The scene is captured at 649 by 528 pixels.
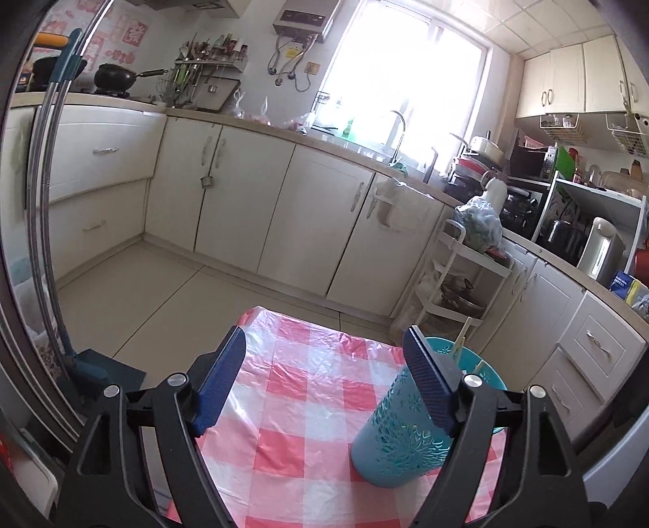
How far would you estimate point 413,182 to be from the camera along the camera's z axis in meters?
1.02

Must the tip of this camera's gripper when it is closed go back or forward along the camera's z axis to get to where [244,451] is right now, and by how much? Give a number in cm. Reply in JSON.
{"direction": "forward", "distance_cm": 6.7}

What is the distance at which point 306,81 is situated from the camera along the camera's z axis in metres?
1.30

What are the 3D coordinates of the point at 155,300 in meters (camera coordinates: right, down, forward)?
(-0.706, 0.153, 0.877)

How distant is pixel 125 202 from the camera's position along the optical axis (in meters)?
0.91

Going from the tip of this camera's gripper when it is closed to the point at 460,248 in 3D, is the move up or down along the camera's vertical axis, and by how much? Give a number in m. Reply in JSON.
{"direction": "up", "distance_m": 0.095}

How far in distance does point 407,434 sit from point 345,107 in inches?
68.56

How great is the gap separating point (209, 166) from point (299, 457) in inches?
46.00

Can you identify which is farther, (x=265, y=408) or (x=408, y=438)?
(x=265, y=408)

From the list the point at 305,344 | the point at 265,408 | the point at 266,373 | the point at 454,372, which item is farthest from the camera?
the point at 305,344

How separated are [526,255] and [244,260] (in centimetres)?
136.2

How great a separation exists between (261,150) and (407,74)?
124.9 centimetres

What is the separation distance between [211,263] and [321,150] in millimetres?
796

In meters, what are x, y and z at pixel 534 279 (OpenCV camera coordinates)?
(0.888, 0.064, 0.770)

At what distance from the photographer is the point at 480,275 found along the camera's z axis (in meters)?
1.12

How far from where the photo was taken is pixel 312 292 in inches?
49.92

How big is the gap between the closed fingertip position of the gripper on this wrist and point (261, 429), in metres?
0.20

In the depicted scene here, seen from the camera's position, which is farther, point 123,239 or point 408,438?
point 123,239

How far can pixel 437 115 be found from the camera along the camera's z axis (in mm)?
1417

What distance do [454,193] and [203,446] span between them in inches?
65.99

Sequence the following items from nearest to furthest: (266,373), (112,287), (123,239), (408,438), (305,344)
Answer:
(408,438)
(266,373)
(305,344)
(112,287)
(123,239)

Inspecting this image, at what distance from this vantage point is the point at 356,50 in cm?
126.5

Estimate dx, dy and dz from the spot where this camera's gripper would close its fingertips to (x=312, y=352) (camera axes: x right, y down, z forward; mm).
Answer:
(-16, 107, 251)

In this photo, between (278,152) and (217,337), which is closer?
(217,337)

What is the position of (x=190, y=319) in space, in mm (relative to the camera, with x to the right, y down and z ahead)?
(-531, 223, 883)

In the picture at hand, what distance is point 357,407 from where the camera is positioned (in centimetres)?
31.1

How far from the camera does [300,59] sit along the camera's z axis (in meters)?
1.23
